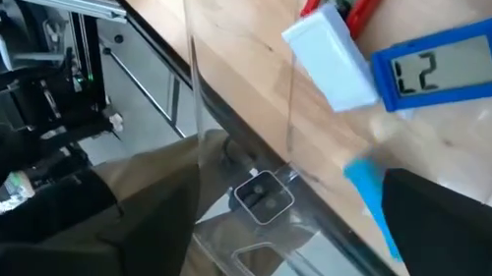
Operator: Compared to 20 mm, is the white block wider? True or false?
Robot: true
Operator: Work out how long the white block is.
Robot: 59 mm
